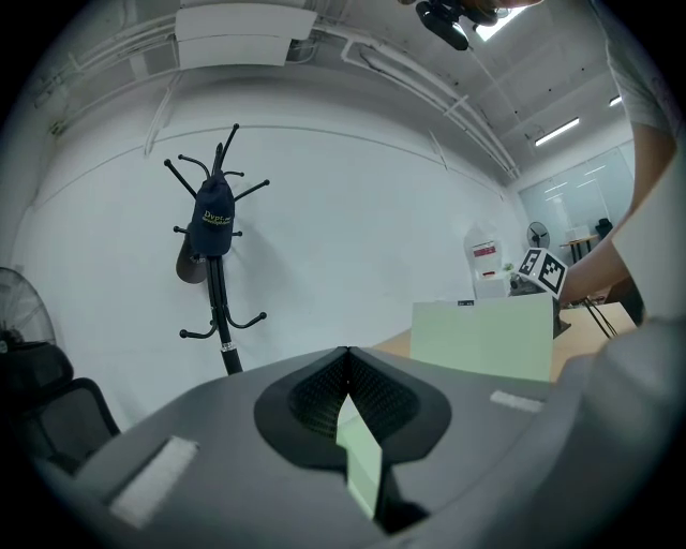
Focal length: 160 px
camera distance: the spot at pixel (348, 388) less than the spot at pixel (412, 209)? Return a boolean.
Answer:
true
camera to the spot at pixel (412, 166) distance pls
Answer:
around 1.163 meters
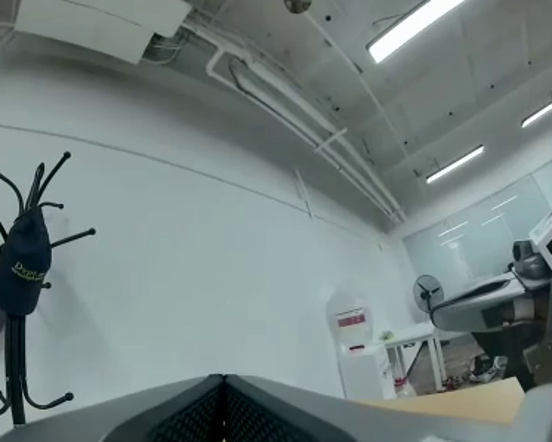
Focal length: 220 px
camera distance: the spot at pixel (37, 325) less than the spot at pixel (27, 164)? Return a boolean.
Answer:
true
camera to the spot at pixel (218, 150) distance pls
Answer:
around 1.606 meters
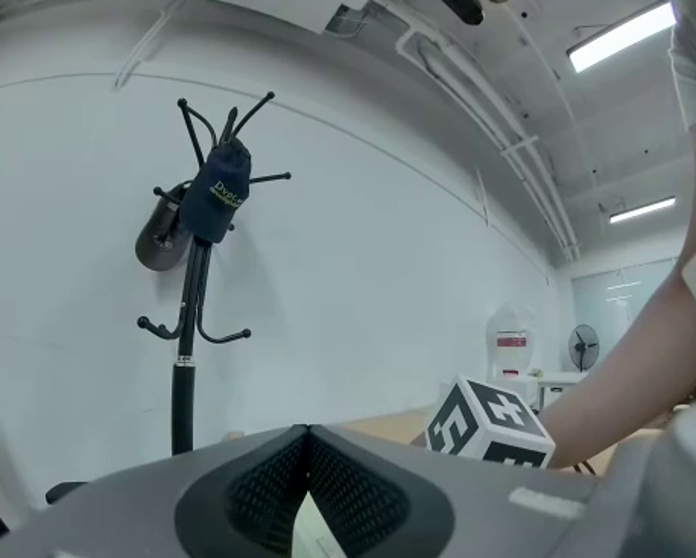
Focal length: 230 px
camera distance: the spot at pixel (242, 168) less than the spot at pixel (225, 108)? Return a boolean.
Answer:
true
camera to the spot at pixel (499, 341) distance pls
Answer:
around 1.402 meters
